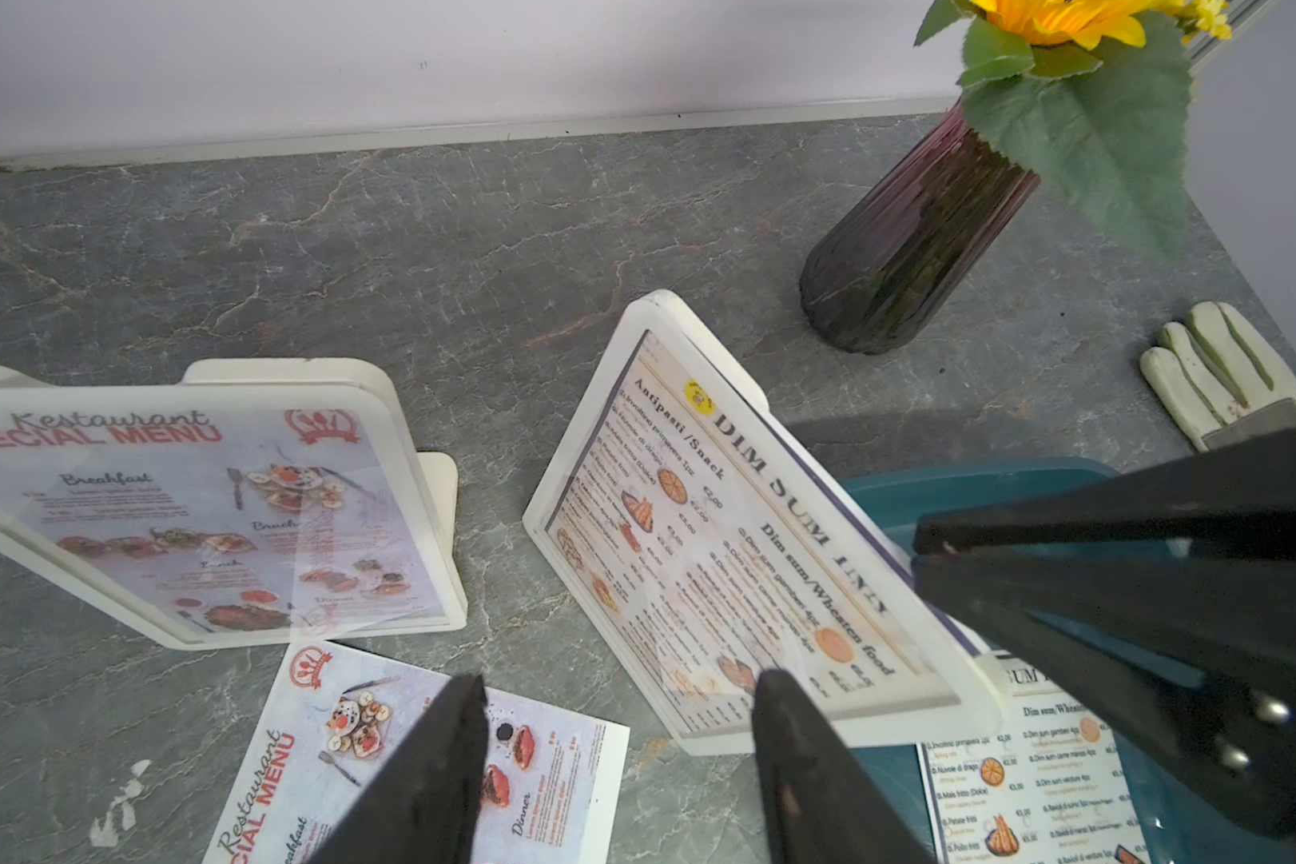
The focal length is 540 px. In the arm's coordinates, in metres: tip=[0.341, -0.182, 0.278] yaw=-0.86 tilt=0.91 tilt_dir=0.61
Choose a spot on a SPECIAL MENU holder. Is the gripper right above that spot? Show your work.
SPECIAL MENU holder: pixel (168, 509)
Where the gripper would land: (555, 679)
Error right in the picture ≈ -0.155 m
Error up in the picture ≈ 0.057 m
Picture right, in the arm's axes = (cos(yaw), sin(yaw)) = (cos(-0.86), sin(-0.86)) = (0.652, -0.758)
Picture up, in the arm's axes = (-sin(yaw), cos(yaw)) = (0.758, 0.652)
Move = error right × picture right + error up × picture up = -0.155 × (0.652, -0.758) + 0.057 × (0.758, 0.652) = (-0.058, 0.155) m
Goal = tip + move = (0.341, -0.182) + (-0.058, 0.155) = (0.283, -0.027) m
Distance to move = √((-0.058)² + 0.155²) = 0.165 m
Lined up (within 0.02 m)? 0.165 ≥ 0.02, so no
